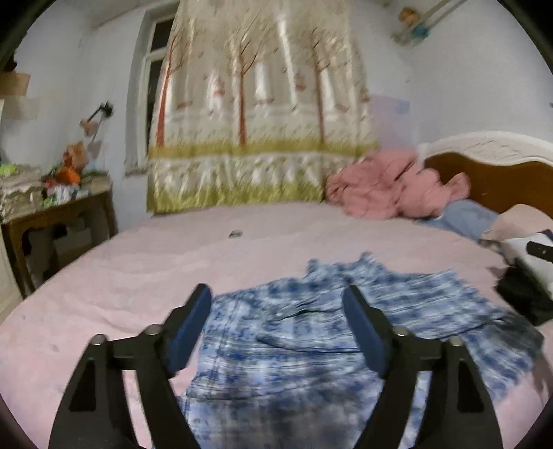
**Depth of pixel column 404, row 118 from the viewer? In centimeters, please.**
127.3 cm.

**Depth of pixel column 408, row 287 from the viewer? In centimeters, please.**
39.3 cm.

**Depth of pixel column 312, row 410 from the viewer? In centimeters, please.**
16.3 cm.

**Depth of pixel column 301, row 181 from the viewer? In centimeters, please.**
129.1 cm.

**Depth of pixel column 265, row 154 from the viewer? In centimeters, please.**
125.7 cm.

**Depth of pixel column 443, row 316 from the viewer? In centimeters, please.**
27.1 cm.

